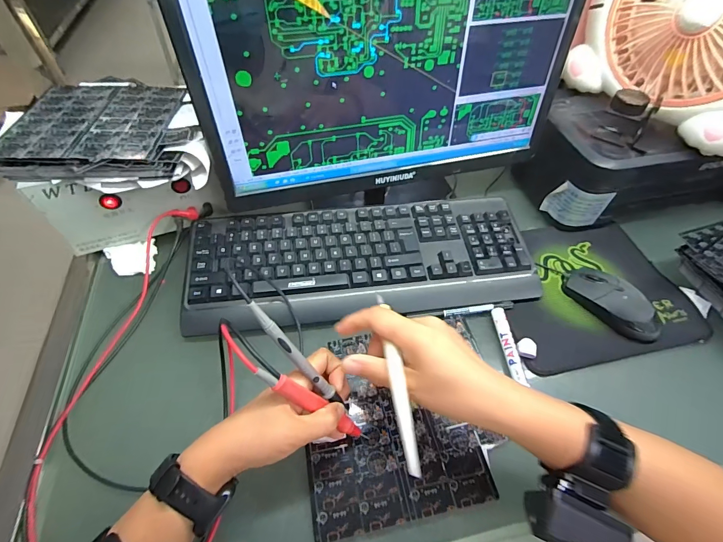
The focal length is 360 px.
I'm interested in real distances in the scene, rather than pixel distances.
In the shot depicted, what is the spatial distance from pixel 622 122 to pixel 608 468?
0.445 meters

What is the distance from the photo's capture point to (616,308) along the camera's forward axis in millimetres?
434

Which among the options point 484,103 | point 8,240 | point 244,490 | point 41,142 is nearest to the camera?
point 244,490

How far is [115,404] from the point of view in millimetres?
387

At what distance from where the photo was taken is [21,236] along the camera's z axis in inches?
53.31

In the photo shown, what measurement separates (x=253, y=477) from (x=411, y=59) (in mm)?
463

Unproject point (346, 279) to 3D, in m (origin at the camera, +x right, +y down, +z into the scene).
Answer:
(-0.019, 0.011, 0.442)

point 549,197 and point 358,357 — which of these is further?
point 549,197

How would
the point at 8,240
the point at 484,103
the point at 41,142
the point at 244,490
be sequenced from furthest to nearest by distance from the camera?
the point at 8,240
the point at 484,103
the point at 41,142
the point at 244,490

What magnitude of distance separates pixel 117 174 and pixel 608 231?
655 mm

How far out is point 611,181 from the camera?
47.9 centimetres

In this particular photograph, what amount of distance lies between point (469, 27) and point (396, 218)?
0.749 feet

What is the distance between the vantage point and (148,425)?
0.397m

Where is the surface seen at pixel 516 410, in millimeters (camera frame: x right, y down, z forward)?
(116, 104, 268)

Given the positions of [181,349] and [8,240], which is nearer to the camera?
[181,349]

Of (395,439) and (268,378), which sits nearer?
(268,378)

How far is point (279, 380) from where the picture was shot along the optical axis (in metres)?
0.286

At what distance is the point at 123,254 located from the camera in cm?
48.6

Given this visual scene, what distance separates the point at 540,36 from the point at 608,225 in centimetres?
29.7

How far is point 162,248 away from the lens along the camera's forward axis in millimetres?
500

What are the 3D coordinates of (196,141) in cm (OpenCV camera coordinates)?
(-18.0, -14.2, 39.8)

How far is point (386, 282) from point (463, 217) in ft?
0.497

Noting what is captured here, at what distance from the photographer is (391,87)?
2.386 ft
